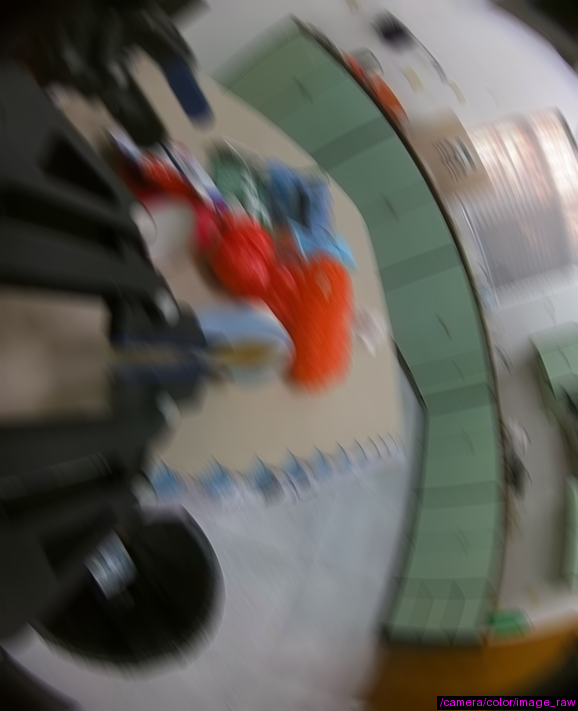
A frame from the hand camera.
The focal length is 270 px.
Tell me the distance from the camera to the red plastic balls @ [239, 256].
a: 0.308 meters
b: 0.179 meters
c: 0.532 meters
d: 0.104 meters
b
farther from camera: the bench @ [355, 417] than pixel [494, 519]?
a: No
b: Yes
a
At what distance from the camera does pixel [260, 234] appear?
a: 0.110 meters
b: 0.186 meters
b
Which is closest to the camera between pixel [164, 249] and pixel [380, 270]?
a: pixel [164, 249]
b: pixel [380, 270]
a
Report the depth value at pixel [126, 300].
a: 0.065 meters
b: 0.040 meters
a
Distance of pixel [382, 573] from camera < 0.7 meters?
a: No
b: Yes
a
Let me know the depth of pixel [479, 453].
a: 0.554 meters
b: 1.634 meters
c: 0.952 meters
b
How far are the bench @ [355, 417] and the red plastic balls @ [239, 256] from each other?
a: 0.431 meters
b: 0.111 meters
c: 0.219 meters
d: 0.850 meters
c
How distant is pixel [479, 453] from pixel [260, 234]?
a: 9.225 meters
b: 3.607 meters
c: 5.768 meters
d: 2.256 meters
d
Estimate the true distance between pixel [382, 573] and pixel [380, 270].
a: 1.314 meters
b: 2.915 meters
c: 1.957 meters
c
